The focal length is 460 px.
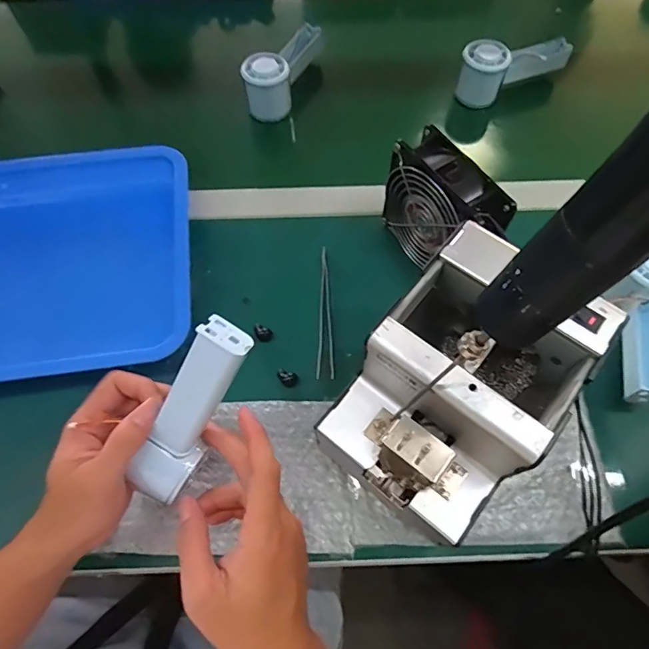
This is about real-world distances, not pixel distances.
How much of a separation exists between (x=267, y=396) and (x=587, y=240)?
313 mm

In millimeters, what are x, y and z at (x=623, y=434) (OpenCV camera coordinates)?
(272, 100, 423)

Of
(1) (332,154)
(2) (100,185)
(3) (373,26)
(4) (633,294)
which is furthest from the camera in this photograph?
(3) (373,26)

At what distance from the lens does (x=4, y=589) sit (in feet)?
1.014

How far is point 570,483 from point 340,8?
91.6cm

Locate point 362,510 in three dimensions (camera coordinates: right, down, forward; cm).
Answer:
(3.2, 15.6, 38.9)

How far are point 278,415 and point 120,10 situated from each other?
86.7 cm

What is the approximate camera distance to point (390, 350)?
0.962ft

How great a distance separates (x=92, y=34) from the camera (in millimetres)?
883

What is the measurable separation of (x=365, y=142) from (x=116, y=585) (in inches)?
29.22

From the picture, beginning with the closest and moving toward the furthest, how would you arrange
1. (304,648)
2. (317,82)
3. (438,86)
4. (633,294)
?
(304,648), (633,294), (317,82), (438,86)

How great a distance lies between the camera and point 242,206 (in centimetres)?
53.6

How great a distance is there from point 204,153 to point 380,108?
61.2cm

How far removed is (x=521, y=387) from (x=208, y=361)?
0.785ft

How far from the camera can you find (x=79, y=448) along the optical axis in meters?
0.311

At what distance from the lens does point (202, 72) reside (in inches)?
41.60

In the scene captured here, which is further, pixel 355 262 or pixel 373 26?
pixel 373 26

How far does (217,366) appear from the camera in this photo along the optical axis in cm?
28.6

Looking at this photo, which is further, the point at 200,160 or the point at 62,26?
the point at 200,160

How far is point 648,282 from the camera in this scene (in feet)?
1.372

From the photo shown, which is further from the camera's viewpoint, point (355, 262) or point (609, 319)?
point (355, 262)

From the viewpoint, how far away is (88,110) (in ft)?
3.397

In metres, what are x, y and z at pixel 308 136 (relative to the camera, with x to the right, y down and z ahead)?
(-0.024, -0.290, 0.718)
